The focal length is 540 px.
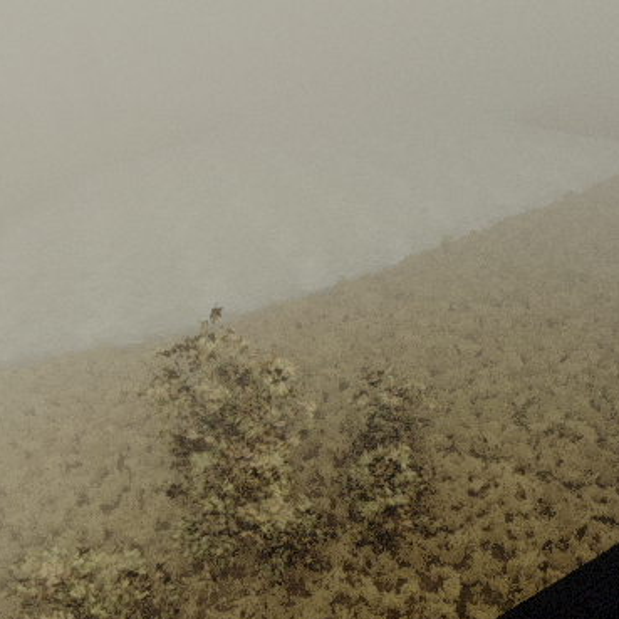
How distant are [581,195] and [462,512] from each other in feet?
88.9

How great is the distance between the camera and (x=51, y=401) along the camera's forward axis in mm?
19290

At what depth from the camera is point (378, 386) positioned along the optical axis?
14.1 meters

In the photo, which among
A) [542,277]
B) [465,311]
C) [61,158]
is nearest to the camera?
[465,311]

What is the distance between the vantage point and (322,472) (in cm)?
1428

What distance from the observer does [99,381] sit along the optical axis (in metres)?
19.9

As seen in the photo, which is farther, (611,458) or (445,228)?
(445,228)

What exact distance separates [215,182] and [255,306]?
2356 cm

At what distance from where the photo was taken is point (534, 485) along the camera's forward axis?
1288 cm

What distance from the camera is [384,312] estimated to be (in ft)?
73.3

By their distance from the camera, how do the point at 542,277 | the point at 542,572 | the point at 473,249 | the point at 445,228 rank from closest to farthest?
the point at 542,572
the point at 542,277
the point at 473,249
the point at 445,228

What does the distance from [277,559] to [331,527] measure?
259 cm

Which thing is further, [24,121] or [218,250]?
[24,121]

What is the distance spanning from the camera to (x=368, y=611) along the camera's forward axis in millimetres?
10648
